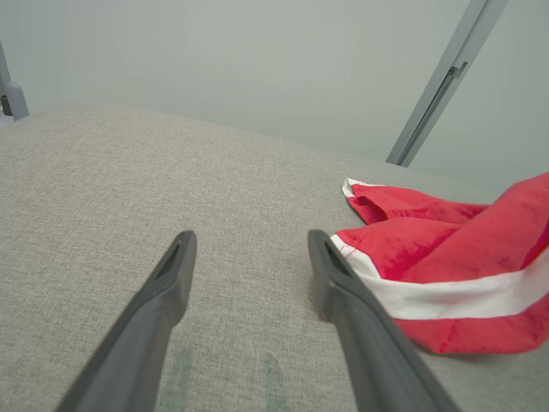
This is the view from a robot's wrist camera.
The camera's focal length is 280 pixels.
garment position in the image = (465, 269)
depth at the surface at (461, 36) = 0.545 m.
the surface at (436, 64) camera distance = 0.575 m.
